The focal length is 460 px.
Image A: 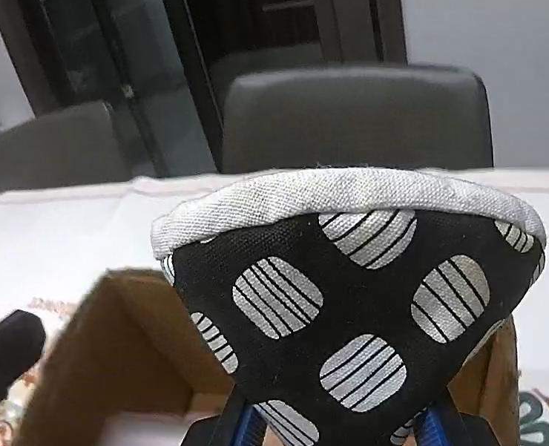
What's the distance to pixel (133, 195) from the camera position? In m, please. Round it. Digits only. 0.66
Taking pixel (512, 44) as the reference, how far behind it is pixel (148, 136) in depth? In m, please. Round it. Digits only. 0.73
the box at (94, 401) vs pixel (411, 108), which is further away pixel (411, 108)
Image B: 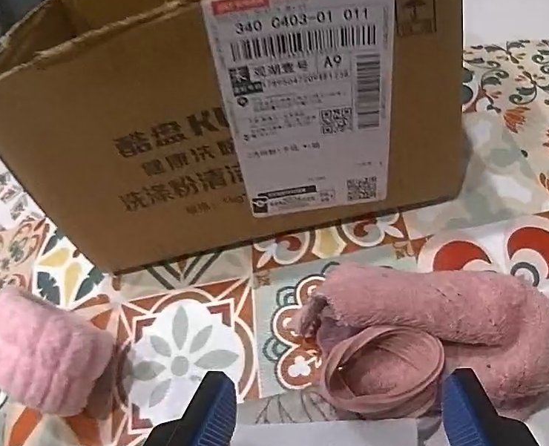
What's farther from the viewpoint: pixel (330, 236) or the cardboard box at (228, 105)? pixel (330, 236)
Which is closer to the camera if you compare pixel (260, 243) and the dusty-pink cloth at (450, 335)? dusty-pink cloth at (450, 335)
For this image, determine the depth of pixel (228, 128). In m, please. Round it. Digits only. 0.20
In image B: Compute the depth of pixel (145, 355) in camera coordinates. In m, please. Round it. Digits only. 0.25
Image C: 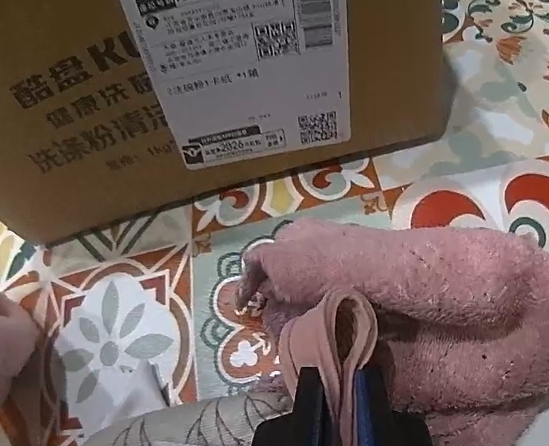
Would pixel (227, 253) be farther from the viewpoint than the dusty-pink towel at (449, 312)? yes
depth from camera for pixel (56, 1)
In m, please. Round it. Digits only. 0.13
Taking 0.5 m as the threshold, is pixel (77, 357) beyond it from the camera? no
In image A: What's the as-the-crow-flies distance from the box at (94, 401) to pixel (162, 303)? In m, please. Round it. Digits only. 0.08
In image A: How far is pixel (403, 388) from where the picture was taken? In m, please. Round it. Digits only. 0.09
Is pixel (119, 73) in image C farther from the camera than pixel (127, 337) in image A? no
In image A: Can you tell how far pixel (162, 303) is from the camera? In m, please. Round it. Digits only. 0.28
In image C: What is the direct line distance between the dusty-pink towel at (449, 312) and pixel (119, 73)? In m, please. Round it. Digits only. 0.14
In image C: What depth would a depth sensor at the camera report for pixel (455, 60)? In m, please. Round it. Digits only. 0.24
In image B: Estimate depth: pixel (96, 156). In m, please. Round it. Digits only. 0.21
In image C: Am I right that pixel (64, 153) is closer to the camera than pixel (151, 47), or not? no
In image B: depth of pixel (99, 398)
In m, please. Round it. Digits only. 0.24
